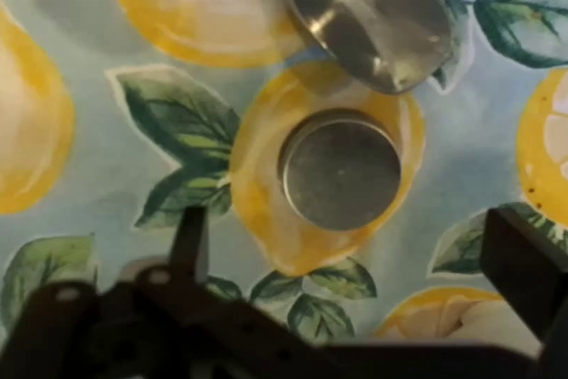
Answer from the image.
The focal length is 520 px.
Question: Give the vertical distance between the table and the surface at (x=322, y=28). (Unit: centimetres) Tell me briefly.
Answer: It's 1.7 centimeters up.

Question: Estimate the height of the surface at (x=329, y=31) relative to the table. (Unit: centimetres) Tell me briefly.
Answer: Its height is 1.7 centimeters.

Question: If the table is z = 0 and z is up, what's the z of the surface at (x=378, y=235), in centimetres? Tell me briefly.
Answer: It's 0.0 centimeters up.

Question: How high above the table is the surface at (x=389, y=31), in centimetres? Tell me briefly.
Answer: It's 2.1 centimeters up.

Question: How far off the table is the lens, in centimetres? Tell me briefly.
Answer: The camera is at 17.5 centimeters.

